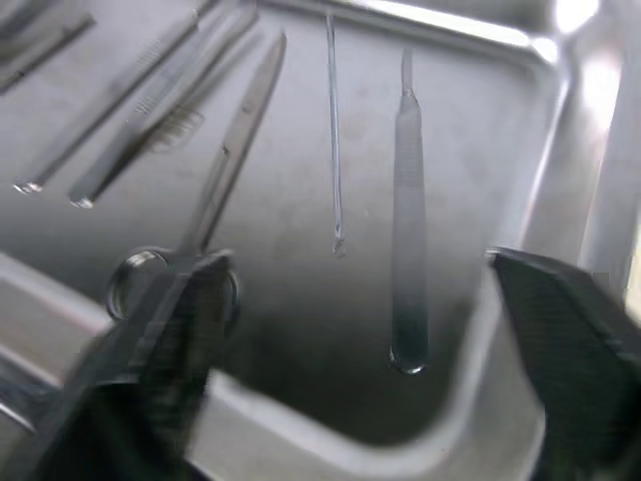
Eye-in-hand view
Operator: depth from camera for the thin probe seen at (333, 129)
Robot: 142 millimetres.
Operator: what is distance between the slim flat handle seen at (407, 209) and the thin probe seen at (333, 129)
Robot: 41 millimetres.
Operator: How far from the camera would you say the slim flat handle seen at (407, 209) is?
Robot: 126 millimetres.
